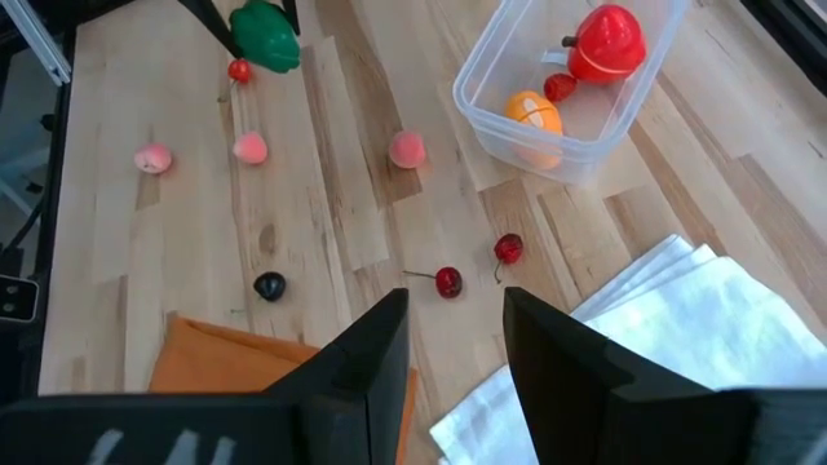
If the pink fruit near (x=153, y=156) slides left in the image, does the sideways gap between it and the cherry near (x=449, y=278) get smaller?
a: no
b: yes
a
Project the centers of the pink fruit near (x=153, y=156) and the cherry near (x=449, y=278) onto the image's horizontal axis. Which end of the resulting interval, left or right, comes from the cherry near (x=449, y=278)?
a: right
b: left
a
